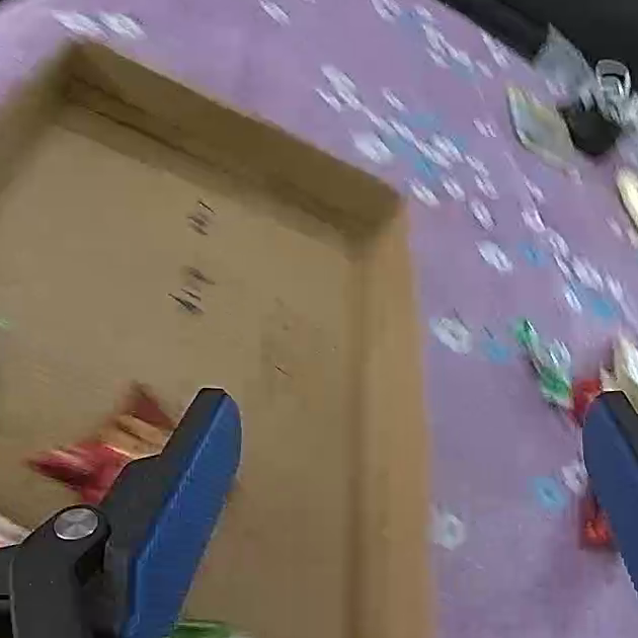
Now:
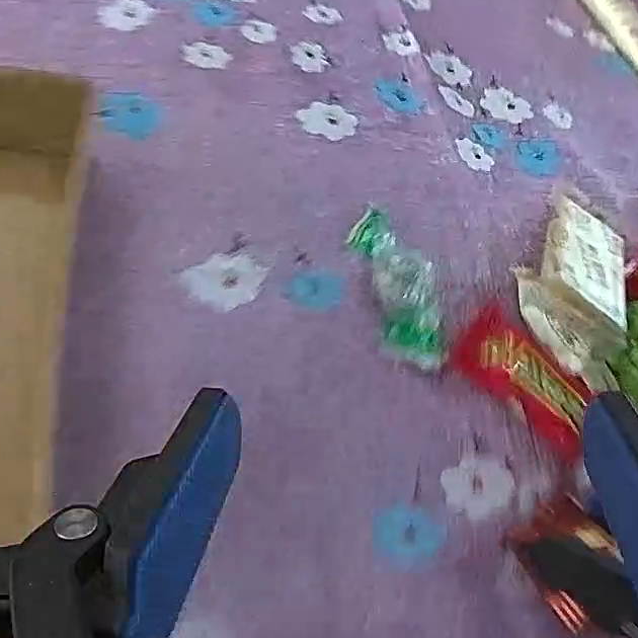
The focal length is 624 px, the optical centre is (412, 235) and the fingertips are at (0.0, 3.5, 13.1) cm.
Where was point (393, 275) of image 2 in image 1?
[546, 352]
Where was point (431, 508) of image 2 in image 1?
[559, 483]
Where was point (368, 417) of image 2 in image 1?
[531, 428]
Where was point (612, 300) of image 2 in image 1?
out of view
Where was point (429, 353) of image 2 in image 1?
[565, 399]
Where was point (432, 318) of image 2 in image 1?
[566, 380]
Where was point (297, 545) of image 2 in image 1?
[498, 485]
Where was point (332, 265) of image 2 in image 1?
[504, 341]
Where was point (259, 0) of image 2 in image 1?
[448, 165]
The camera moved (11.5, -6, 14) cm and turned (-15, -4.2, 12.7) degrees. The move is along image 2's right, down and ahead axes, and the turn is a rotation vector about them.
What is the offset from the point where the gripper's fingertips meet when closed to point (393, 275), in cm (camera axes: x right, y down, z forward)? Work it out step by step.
In image 1: (546, 352)
Lens distortion: small
Corrected for the turn = (546, 352) rotated by (15, 4.2, -12.7) degrees = (598, 151)
Disparity in x = 598 - 393 = 205 px
Pixels from centre = 598 - 412 = 186 px
Depth = (focal length * move right - pixels from centre * move ahead) / disparity = (624 * 11.5 - 186 * 14) / 205 = (7176 - 2604) / 205 = 4572 / 205 = 22.3 cm
Right of the camera = (x - centre x) * depth / focal length = (393 - 412) * 22.3 / 624 = -0.7 cm
Down from the camera = (y - centre y) * depth / focal length = (275 - 235) * 22.3 / 624 = 1.4 cm
From the fingertips = (right, down, depth) - fingertips = (-0.7, 1.4, 22.3) - (0.0, 3.5, 13.1) = (-0.7, -2.1, 9.2) cm
Is that point where the fingertips would close? no
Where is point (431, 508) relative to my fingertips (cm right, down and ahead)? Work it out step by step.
In image 1: (559, 483)
Lens distortion: noticeable, but triangulation still works here
Corrected for the turn = (559, 483) rotated by (15, 4.2, -12.7) degrees = (630, 272)
Disparity in y = 272 - 508 = -236 px
Pixels from centre = 272 - 235 = 37 px
Depth = (focal length * move down - pixels from centre * move ahead) / disparity = (624 * (-6) - 37 * 14) / (-236) = (-3744 - 518) / (-236) = -4262 / (-236) = 18.1 cm
Right of the camera ~ 0.6 cm
Down from the camera ~ 8.5 cm
From the fingertips = (right, down, depth) - fingertips = (0.6, 8.5, 18.1) - (0.0, 3.5, 13.1) = (0.6, 5.0, 5.0) cm
Is that point where the fingertips would close? no
